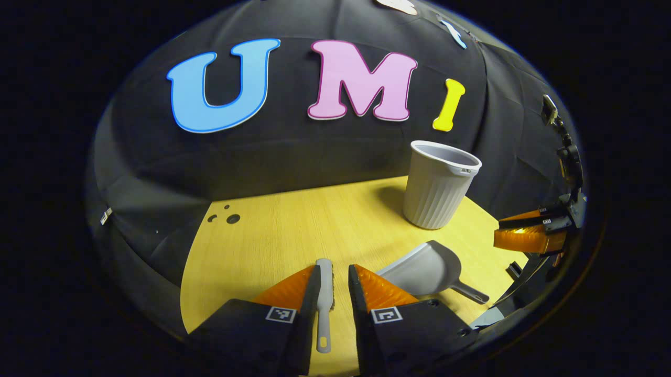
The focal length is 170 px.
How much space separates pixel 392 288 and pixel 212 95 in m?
0.46

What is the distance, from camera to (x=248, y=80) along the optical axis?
0.24 m

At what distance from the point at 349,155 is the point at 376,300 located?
1.463 feet

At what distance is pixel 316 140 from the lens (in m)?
0.41

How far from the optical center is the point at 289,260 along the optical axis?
0.37 m

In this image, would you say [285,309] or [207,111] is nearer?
[285,309]

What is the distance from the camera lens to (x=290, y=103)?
31.9 centimetres

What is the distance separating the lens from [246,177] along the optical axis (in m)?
0.42

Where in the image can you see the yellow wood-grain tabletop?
[273, 230]

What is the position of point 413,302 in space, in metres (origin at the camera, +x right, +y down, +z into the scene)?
(0.045, 0.071, 0.067)

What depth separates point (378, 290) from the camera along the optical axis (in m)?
0.09

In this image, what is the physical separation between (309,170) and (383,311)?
447mm

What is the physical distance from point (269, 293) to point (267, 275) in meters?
0.30

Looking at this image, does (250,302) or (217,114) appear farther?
(217,114)

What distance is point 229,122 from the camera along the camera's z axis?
0.29 meters

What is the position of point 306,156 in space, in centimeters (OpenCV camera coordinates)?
(-7.5, -11.0, 43.5)

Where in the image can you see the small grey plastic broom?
(324, 294)

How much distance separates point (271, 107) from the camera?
31.1cm

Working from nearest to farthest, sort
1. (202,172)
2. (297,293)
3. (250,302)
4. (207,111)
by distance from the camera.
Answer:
(250,302) → (297,293) → (207,111) → (202,172)
